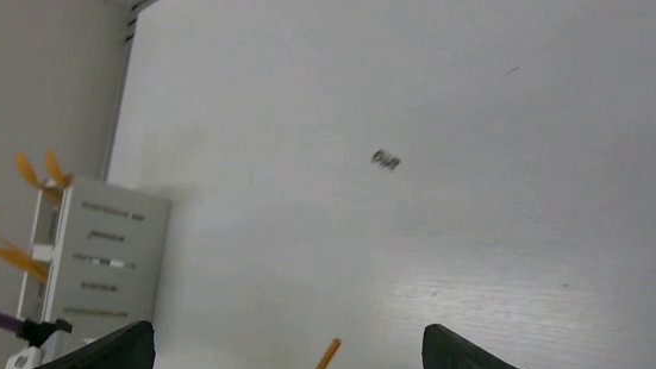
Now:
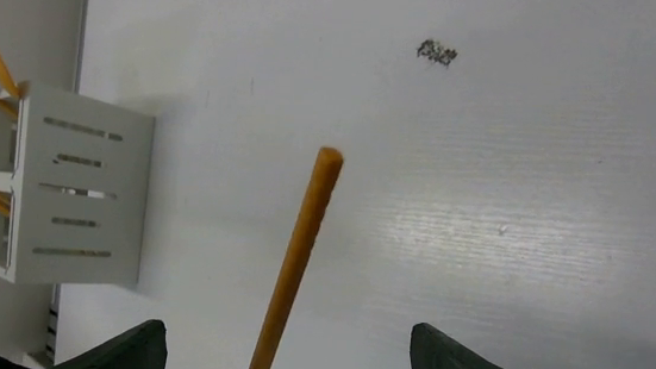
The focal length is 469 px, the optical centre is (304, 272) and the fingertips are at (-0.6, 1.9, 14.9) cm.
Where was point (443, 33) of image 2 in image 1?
[390, 146]
